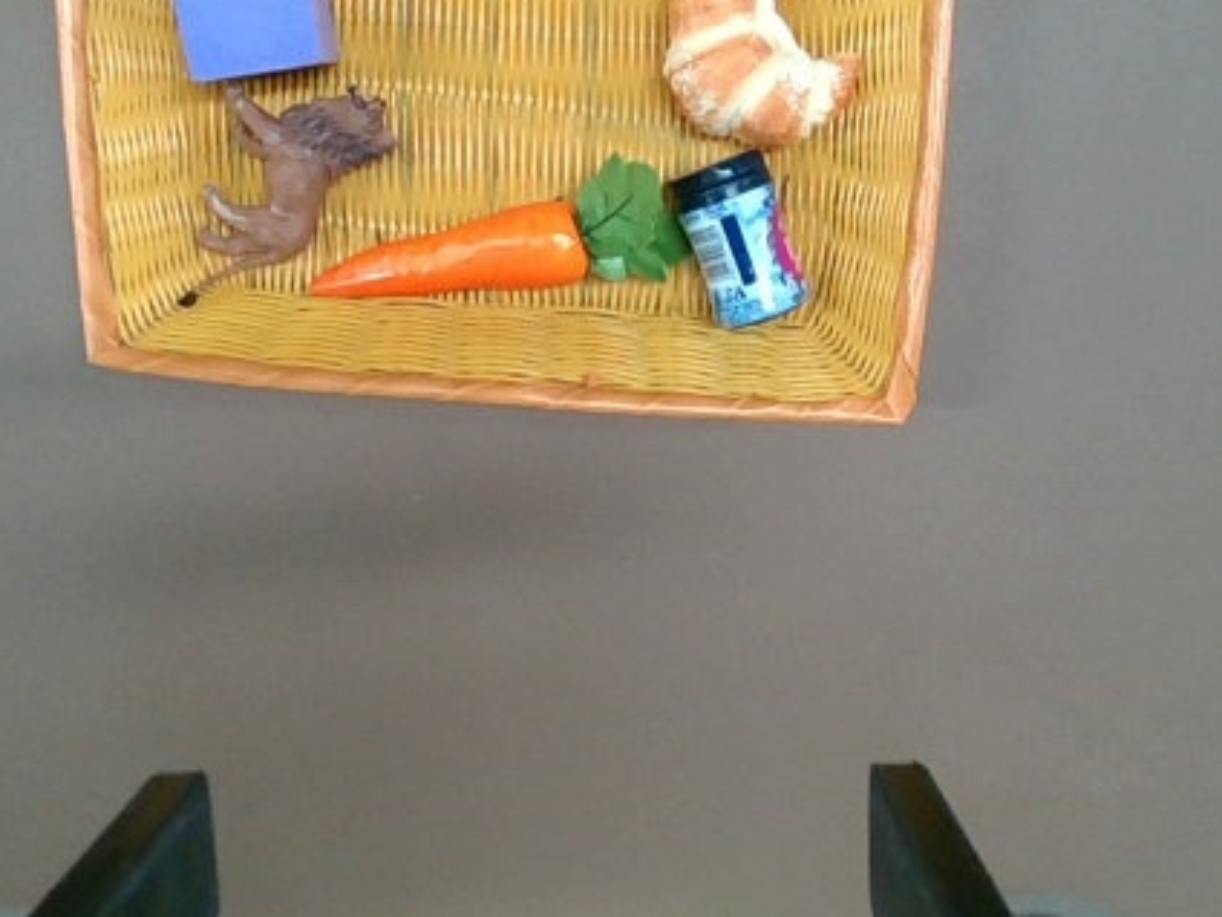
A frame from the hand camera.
Q: What's the depth of the brown toy animal at x=321, y=139 in this frame? (Unit: cm)
A: Approximately 53.8 cm
Q: How long is the small jar at x=724, y=200? (Unit: cm)
A: Approximately 7.7 cm
Q: Do you know how wide the small jar at x=724, y=200 is? (Unit: cm)
A: Approximately 4.1 cm
Q: What depth does the camera see the croissant at x=745, y=82 at? (Unit: cm)
A: Approximately 51.6 cm
Q: How far does the purple block at x=252, y=4 lie from the point of view of this shot? (Unit: cm)
A: Approximately 49.3 cm
Q: Depth reading at the small jar at x=724, y=200? (Unit: cm)
A: Approximately 52.8 cm
